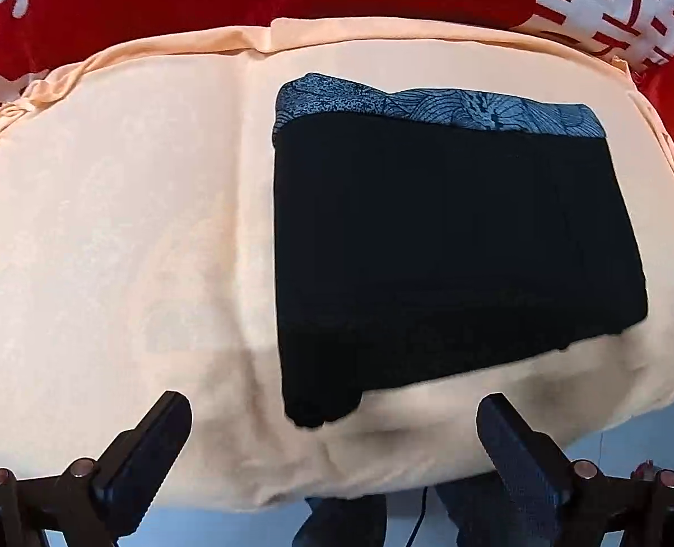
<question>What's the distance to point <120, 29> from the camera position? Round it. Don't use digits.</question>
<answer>Twenty-seven centimetres</answer>
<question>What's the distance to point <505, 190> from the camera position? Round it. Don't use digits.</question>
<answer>Twenty-three centimetres</answer>
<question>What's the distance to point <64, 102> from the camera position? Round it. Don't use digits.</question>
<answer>Twenty-eight centimetres</answer>
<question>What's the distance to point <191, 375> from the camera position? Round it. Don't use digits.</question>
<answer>Twenty-four centimetres</answer>
